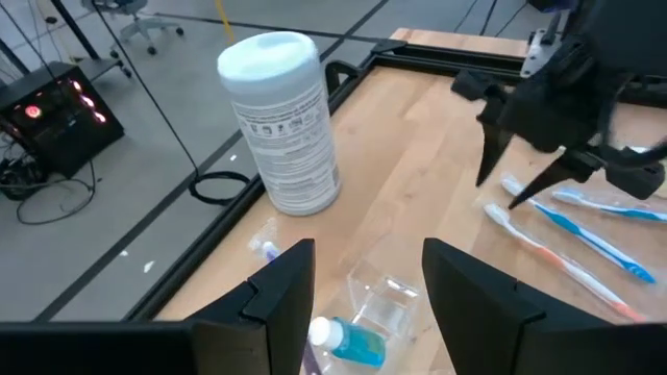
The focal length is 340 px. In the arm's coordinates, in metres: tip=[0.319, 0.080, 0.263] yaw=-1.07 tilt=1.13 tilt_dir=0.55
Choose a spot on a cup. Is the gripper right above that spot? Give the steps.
Cup: at (381, 304)
Where the gripper would land: below the picture
Offset right in the picture ≈ 0.011 m
Offset up in the picture ≈ 0.110 m
Picture right, in the arm's axes = (cos(yaw), sin(yaw)) = (cos(-1.07), sin(-1.07)) = (0.480, -0.877)
Picture up, in the arm's axes = (-sin(yaw), cos(yaw)) = (0.877, 0.480)
Move = offset right * picture right + offset up * picture up = 0.011 * (0.480, -0.877) + 0.110 * (0.877, 0.480) = (0.102, 0.043) m
New position = tip + move = (0.319, 0.080) + (0.102, 0.043) = (0.421, 0.123) m
Distance to move = sqrt(0.102^2 + 0.043^2) = 0.111 m
Lined up (within 0.02 m)? 0.111 >= 0.02, so no
